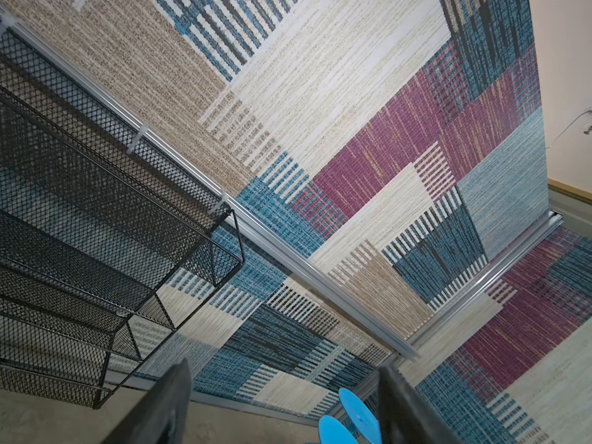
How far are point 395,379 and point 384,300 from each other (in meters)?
0.738

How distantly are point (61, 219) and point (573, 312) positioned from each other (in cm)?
112.4

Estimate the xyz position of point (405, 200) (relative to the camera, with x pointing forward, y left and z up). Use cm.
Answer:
(60.9, -23.2, 4.4)

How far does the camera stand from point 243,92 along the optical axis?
15.35 inches

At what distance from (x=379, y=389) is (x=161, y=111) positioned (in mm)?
389

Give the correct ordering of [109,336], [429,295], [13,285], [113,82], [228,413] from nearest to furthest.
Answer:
1. [113,82]
2. [13,285]
3. [109,336]
4. [228,413]
5. [429,295]

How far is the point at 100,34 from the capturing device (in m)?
0.305

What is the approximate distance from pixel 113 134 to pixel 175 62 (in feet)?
0.373

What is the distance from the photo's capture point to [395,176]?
22.25 inches

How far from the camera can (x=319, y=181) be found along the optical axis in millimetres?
509

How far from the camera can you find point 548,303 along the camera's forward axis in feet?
2.596

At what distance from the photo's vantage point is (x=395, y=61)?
0.445 m

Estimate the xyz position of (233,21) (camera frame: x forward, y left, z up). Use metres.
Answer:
(0.346, 0.078, 0.234)

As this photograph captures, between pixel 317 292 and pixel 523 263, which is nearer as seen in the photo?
pixel 317 292

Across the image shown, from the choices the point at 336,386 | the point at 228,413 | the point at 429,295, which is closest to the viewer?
the point at 228,413

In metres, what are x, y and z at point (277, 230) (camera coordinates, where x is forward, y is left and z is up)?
(0.535, 0.038, -0.015)

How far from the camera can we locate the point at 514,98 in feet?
1.874

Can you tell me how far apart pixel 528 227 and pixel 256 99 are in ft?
2.962

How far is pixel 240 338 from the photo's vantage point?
2.114ft

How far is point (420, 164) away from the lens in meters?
0.571

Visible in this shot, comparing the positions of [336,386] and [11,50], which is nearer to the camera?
[11,50]

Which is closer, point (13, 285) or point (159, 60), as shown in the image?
point (159, 60)

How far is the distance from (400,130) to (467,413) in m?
0.740
